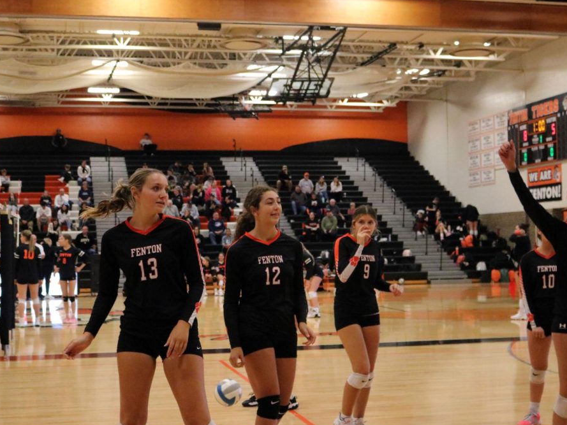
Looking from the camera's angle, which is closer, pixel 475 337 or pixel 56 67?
pixel 475 337

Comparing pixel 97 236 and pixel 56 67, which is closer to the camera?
pixel 56 67

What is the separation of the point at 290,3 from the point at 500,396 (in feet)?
37.0

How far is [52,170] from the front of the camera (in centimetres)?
3180

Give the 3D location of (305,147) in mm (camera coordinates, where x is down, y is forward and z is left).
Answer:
(-3067, 35797, -1022)

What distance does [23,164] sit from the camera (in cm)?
3178

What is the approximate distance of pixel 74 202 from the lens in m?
28.9

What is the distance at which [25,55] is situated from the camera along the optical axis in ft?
79.5

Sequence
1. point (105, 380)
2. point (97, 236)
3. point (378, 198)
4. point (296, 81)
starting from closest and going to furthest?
point (105, 380) → point (296, 81) → point (97, 236) → point (378, 198)

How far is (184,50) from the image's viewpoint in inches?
920

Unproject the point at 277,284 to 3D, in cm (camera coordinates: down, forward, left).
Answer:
(42, 445, 3)

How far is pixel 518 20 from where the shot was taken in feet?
58.0

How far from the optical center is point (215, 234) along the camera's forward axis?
2564 cm

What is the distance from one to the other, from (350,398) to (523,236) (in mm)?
10103

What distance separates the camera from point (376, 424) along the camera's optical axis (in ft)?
20.4

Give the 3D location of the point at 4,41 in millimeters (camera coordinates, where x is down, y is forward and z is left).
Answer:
(-4682, 20706, 7605)

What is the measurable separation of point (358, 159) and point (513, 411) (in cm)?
2877

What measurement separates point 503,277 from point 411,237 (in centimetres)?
459

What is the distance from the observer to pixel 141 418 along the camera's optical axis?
3.84m

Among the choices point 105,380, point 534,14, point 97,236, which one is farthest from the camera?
point 97,236

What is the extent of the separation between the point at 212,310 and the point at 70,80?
28.3 ft

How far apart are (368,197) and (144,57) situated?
1166cm

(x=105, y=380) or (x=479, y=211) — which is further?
(x=479, y=211)
